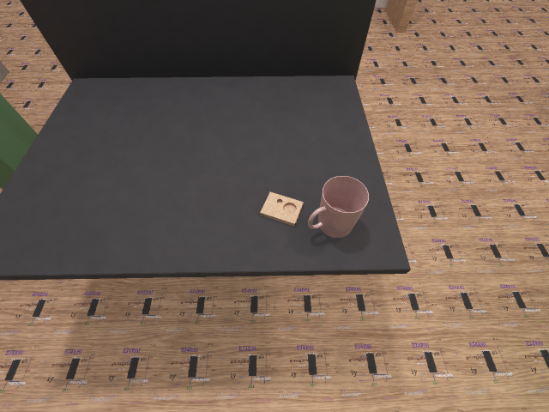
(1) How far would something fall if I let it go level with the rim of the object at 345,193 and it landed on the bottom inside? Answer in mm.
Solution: 117 millimetres
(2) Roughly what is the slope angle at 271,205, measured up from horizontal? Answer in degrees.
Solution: 0°
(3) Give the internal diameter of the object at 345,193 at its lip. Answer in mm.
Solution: 95 millimetres
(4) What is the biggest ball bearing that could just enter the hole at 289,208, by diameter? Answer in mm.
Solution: 34 millimetres
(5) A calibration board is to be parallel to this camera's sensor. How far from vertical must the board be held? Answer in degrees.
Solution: 57°
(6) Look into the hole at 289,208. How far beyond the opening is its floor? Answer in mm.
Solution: 10 millimetres
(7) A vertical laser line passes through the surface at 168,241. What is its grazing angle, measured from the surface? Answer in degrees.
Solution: 90°
